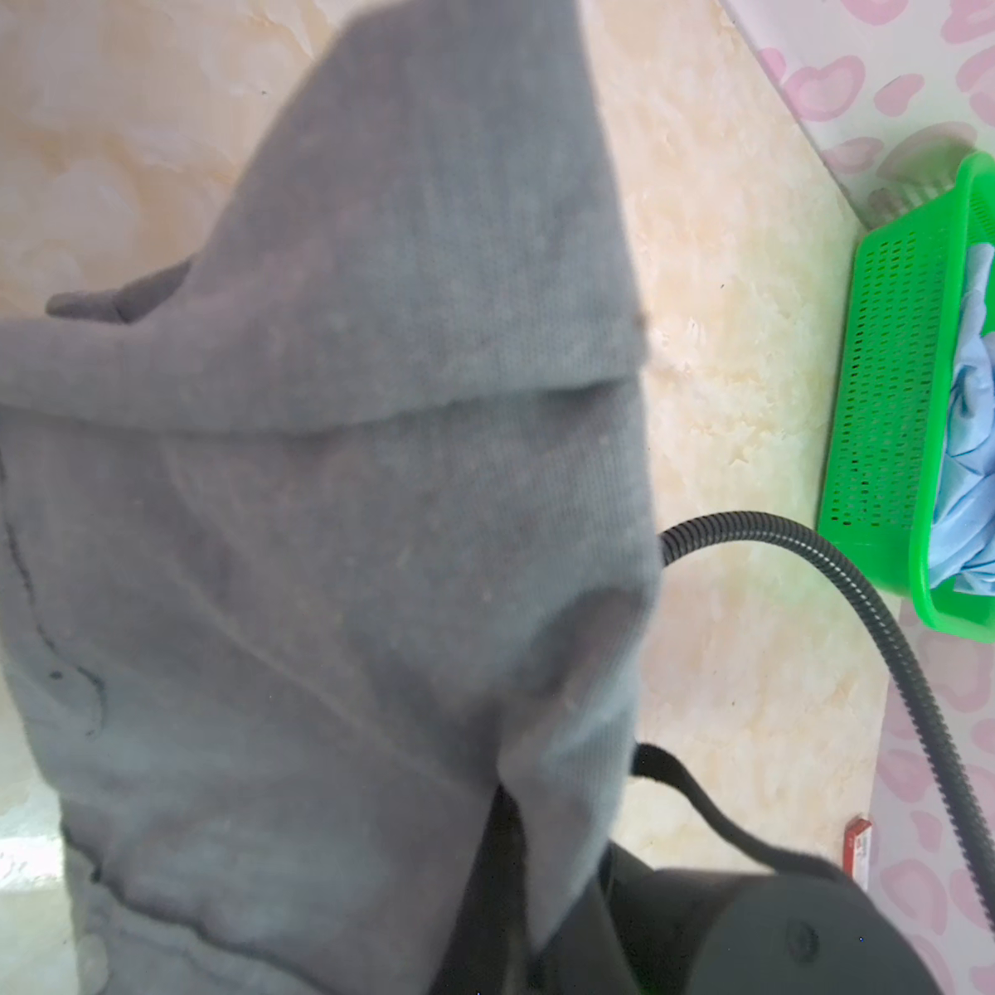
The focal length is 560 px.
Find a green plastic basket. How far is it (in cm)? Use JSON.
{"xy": [888, 440], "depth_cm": 45.8}
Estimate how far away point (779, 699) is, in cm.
48.3
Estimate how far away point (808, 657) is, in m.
0.512
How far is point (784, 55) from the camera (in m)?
0.454
